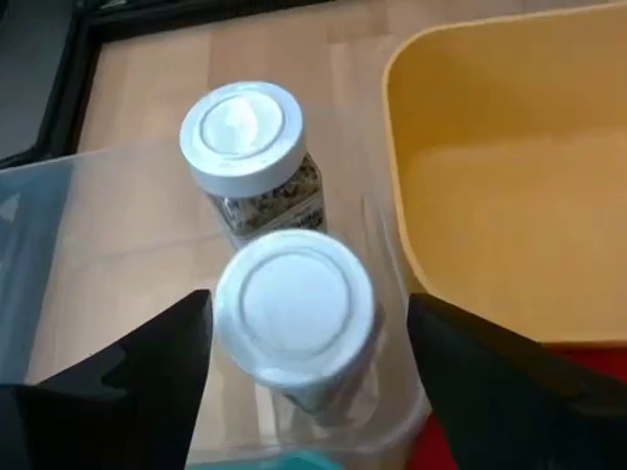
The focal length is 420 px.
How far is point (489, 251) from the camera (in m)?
0.225
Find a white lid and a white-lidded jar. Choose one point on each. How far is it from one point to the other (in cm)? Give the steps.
White lid: at (242, 129), depth ≈ 15.5 cm
White-lidded jar: at (256, 175), depth ≈ 14.9 cm
Offset across the image ≈ 1.8 cm
Depth offset = 15.5 - 14.9 = 0.6 cm
Total distance = √(offset across the image² + depth offset²) = √(1.8² + 0.6²) = 1.9 cm
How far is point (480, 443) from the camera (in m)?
0.075
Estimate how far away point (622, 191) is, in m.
0.225
